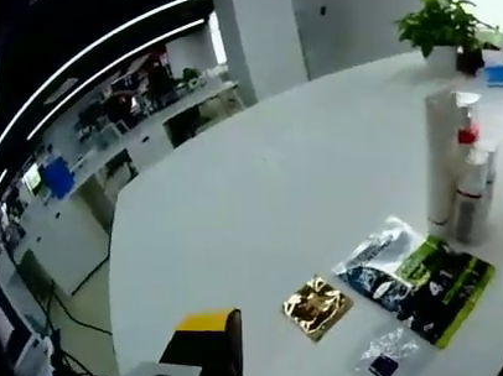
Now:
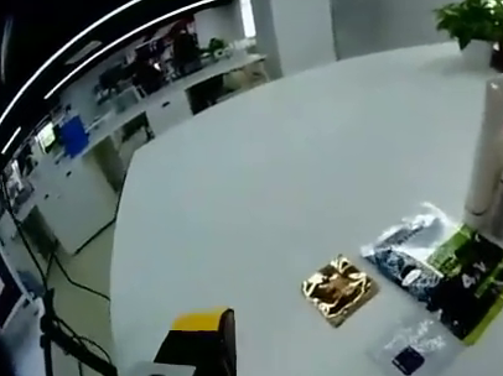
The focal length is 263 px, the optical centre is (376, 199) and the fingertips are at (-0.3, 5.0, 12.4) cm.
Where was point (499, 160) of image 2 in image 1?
[452, 171]
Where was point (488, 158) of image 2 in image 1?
[441, 171]
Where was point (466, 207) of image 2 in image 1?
[428, 218]
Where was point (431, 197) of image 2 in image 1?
[398, 210]
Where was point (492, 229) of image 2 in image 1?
[457, 236]
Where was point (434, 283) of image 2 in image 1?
[403, 294]
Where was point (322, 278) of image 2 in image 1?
[300, 298]
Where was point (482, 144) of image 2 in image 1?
[432, 158]
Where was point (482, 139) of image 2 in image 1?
[431, 154]
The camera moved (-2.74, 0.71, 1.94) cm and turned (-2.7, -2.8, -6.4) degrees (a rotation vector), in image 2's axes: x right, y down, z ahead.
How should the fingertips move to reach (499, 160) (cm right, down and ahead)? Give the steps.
Match in image 1: (452, 171)
Lens distortion: too large to triangulate
Depth ≈ 23.6 cm
Right of the camera ≈ 12.1 cm
Down from the camera ≈ -3.9 cm
Offset = (right, down, depth) − fingertips = (12.1, -3.9, 23.6) − (-0.3, 5.0, 12.4) = (12.4, -8.9, 11.2) cm
Is that point where the fingertips would close? no
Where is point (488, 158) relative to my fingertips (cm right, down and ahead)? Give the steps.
Match in image 1: (441, 171)
Lens distortion: too large to triangulate
Depth ≈ 23.3 cm
Right of the camera ≈ 10.7 cm
Down from the camera ≈ -3.9 cm
Offset = (right, down, depth) − fingertips = (10.7, -3.9, 23.3) − (-0.3, 5.0, 12.4) = (11.0, -8.9, 10.9) cm
Is that point where the fingertips would close? no
